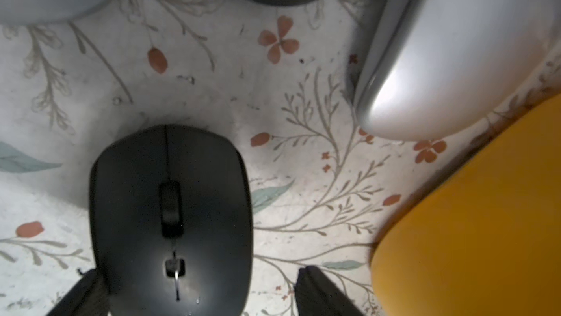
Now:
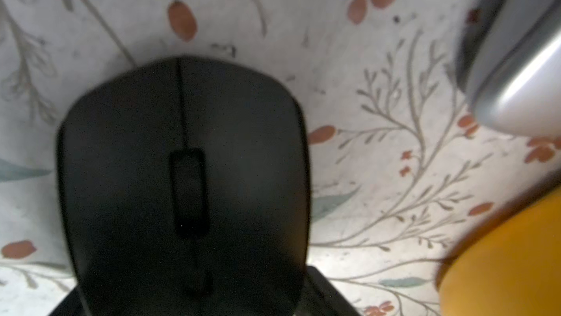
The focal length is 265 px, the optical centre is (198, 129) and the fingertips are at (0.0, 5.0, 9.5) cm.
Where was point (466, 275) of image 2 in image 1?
[389, 258]
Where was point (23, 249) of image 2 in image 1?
[33, 229]
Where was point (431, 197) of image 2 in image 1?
[351, 190]
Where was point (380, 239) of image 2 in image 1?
[316, 225]
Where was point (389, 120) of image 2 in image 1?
[308, 129]
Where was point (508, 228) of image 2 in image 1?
[410, 213]
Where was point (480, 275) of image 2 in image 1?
[398, 259]
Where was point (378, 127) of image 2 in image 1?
[301, 134]
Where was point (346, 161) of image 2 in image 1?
[281, 159]
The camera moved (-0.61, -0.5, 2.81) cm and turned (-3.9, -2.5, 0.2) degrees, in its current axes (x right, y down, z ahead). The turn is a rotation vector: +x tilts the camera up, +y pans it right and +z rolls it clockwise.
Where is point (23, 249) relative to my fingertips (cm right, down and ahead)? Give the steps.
Same point in image 1: (33, 229)
Lens distortion: small
Corrected for the turn = (33, 229) rotated by (3.9, 2.5, -0.2) degrees = (52, 207)
Shift in y = 207 - 249 = -42 px
Pixels from centre = 207 - 129 = 78 px
Depth = (focal length · move down - pixels from centre · move ahead) / shift = (265 · (-0.5) - 78 · 2.81) / (-42) = (-132.5 - 219.18) / (-42) = -351.68 / (-42) = 8.4 cm
Right of the camera ≈ -5.5 cm
Down from the camera ≈ 3.5 cm
From the fingertips = (right, down, depth) - fingertips = (-5.5, 3.5, 8.4) - (0.0, 5.0, 9.5) = (-5.5, -1.5, -1.1) cm
Between the fingers? no
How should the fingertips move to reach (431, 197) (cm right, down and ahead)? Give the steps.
Same point in image 1: (351, 190)
Lens distortion: small
Corrected for the turn = (351, 190) rotated by (3.9, 2.5, -0.2) degrees = (365, 172)
Shift in x = 365 - 431 = -66 px
Pixels from centre = 365 - 198 = 167 px
Depth = (focal length · move right - pixels from centre · move ahead) / shift = (265 · (-0.61) - 167 · 2.81) / (-66) = (-161.65 - 469.27) / (-66) = -630.92 / (-66) = 9.6 cm
Right of the camera ≈ 8.4 cm
Down from the camera ≈ 2.3 cm
From the fingertips = (right, down, depth) - fingertips = (8.4, 2.3, 9.6) - (0.0, 5.0, 9.5) = (8.4, -2.7, 0.1) cm
Between the fingers? no
